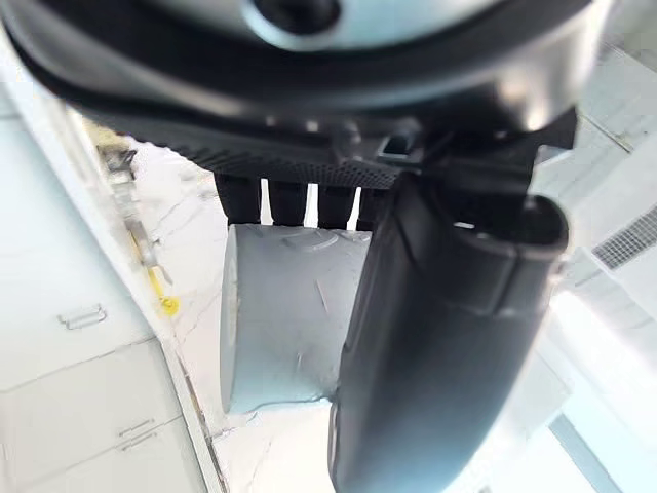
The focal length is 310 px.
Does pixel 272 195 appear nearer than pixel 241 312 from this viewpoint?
No

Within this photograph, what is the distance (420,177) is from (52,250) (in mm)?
1269

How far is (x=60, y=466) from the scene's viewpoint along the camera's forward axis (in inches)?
49.52

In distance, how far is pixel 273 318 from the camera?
0.310 ft

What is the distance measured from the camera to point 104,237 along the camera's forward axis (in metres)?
0.946

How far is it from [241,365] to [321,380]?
0.024m

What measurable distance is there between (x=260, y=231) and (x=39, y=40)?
0.261 ft

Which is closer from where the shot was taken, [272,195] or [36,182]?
[272,195]

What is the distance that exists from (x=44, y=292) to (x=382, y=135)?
4.691 ft

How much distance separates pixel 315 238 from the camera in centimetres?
11.7

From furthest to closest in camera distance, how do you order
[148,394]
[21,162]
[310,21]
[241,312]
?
[148,394], [21,162], [241,312], [310,21]

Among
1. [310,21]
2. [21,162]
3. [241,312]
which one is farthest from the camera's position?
[21,162]

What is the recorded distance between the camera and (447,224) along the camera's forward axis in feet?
0.156

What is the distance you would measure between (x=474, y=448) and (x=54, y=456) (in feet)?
6.239

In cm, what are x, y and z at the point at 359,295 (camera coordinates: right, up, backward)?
(0.4, -0.8, -6.9)

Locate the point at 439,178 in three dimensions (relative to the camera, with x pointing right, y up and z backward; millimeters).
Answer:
(16, 14, -53)

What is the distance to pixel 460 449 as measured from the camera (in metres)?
0.063

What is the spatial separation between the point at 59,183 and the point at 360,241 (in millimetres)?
1043

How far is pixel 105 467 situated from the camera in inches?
50.56

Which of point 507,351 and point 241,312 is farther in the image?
point 241,312

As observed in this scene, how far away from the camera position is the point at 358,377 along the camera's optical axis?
0.068 metres

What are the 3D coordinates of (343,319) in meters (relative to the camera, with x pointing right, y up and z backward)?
(0.000, -0.020, -0.100)

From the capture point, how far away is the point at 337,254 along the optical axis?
0.373 feet
